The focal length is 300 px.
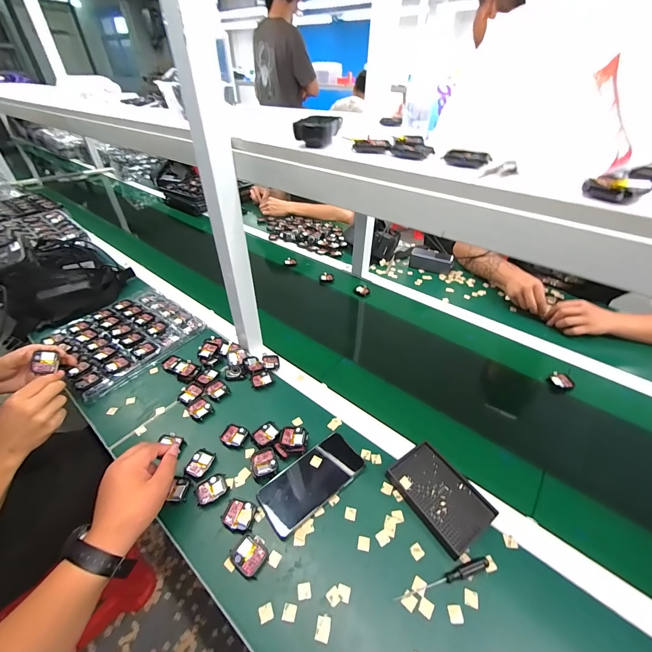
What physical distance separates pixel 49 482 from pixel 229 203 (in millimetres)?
633

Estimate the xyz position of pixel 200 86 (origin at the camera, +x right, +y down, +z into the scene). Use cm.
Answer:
(-16.1, -30.7, 38.9)

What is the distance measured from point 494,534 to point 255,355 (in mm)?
520

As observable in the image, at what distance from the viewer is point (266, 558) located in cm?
40.3

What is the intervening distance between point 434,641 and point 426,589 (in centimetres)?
4.6

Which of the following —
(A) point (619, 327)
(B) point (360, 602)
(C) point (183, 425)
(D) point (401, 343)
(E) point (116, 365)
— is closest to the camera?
(B) point (360, 602)

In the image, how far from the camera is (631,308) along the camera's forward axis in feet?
2.826

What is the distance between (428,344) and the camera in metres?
1.287

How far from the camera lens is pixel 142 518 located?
382 millimetres

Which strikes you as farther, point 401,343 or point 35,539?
point 401,343

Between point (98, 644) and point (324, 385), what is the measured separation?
97.6cm

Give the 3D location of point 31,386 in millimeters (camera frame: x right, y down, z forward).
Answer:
(-481, 99, 496)

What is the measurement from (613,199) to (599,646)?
476mm

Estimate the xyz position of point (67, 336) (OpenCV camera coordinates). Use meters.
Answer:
(-0.595, 0.024, 0.699)

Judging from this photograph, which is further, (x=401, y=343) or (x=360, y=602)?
(x=401, y=343)

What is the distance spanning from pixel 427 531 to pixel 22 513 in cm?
72.0

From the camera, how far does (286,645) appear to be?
1.135 ft

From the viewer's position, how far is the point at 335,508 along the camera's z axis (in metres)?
0.451

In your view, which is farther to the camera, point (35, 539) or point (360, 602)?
point (35, 539)

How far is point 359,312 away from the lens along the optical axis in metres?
1.060

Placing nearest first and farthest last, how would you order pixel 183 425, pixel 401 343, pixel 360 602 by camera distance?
pixel 360 602, pixel 183 425, pixel 401 343

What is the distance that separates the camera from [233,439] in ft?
1.725

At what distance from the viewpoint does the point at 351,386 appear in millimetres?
645
